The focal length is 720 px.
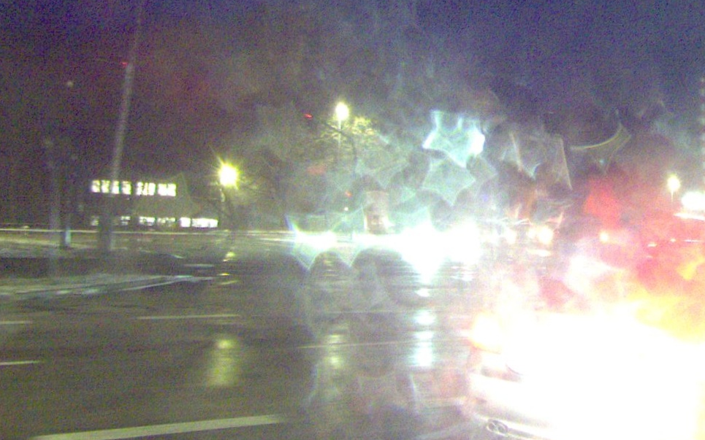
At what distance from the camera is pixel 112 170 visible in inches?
1025

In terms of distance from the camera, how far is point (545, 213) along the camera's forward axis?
52.8 meters

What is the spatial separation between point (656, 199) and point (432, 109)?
789 inches

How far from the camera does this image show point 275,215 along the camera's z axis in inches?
2140

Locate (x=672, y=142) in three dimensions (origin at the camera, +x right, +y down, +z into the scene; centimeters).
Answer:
(934, -218, 2001)

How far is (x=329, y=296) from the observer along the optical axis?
1450cm

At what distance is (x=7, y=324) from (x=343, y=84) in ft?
162

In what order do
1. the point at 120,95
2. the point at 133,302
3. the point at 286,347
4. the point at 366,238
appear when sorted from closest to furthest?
1. the point at 286,347
2. the point at 133,302
3. the point at 120,95
4. the point at 366,238

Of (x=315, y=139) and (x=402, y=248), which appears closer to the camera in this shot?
(x=402, y=248)

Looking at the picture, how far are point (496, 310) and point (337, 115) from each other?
47.2 m

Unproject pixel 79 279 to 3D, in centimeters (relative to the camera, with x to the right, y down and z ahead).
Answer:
(-537, 115, 1523)

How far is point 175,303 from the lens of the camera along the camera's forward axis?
12814 millimetres

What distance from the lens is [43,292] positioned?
46.6 ft

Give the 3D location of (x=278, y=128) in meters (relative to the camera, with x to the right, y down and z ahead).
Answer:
(-5.12, -6.31, 52.72)

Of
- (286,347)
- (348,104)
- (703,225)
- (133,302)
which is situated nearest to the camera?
(286,347)

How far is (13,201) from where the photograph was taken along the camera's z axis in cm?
4715

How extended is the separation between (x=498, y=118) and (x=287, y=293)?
4893cm

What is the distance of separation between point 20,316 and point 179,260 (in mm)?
10956

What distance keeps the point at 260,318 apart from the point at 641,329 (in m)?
8.20

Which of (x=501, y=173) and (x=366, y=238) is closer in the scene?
(x=366, y=238)

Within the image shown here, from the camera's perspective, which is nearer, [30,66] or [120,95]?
[120,95]

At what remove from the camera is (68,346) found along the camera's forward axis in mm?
8892

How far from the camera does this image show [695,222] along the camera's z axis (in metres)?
19.7
